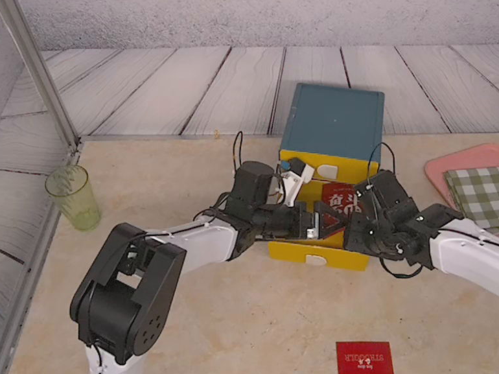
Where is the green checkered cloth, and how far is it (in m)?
(496, 197), 1.095 m
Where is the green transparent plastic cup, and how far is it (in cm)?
(84, 215), 103.6 cm
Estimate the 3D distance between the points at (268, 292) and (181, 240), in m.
0.397
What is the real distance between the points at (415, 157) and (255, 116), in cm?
40.8
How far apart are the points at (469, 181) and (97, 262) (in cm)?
85.9
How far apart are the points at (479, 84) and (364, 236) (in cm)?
59.0
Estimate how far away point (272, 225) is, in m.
0.843
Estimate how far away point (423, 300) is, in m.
0.952
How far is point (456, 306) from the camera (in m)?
0.941
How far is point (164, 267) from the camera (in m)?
0.542
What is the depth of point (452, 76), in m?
1.148
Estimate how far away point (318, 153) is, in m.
0.896
